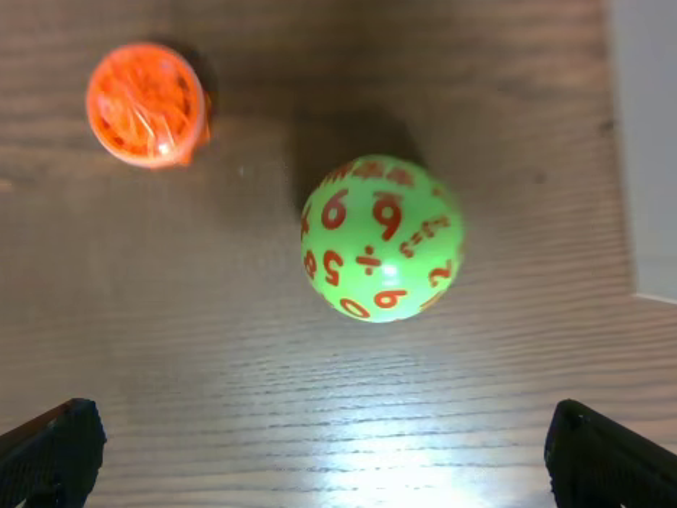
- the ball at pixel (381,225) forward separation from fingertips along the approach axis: 7.9 cm
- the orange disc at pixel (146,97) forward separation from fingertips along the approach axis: 14.2 cm
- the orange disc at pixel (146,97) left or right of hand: left
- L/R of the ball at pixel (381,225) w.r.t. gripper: right
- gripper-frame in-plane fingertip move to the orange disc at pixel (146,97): left 7.3 cm, then up 4.6 cm
